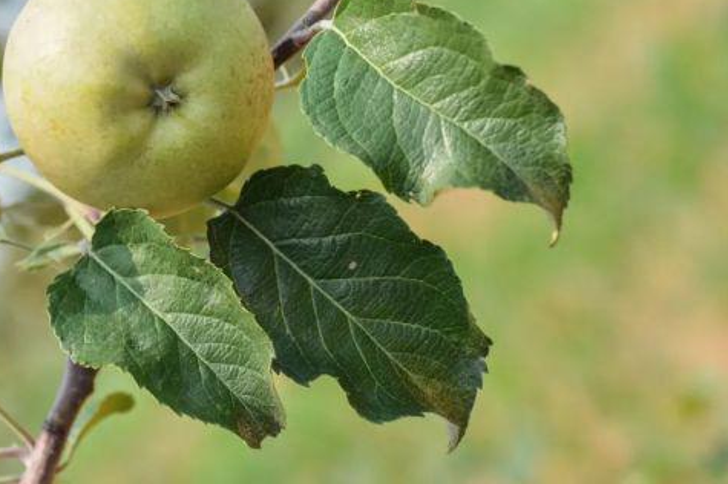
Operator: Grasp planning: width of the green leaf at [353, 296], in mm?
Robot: approximately 48 millimeters
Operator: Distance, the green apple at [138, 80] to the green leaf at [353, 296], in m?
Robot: approximately 0.078 meters
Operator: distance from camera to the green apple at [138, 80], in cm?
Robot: approximately 46.5 centimeters
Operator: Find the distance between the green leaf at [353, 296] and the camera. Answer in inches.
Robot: approximately 18.4 inches
